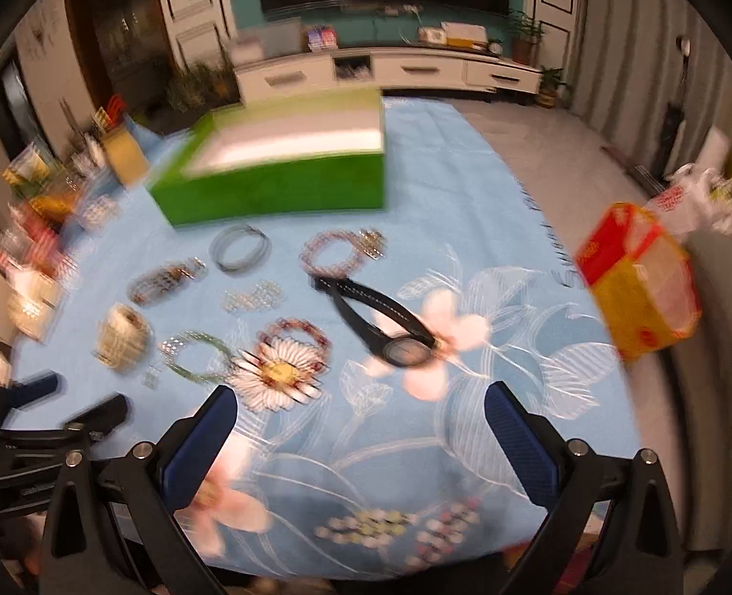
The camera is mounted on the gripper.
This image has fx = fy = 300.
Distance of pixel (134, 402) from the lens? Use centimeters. Somewhere near 19.3 cm.
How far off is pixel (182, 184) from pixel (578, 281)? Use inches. They're about 16.7 in apart.
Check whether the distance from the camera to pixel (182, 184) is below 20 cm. no
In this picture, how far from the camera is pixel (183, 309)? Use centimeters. Maybe 24.7 cm.
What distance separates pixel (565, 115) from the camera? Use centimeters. Approximately 168.5 cm.
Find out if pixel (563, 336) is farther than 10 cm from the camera yes
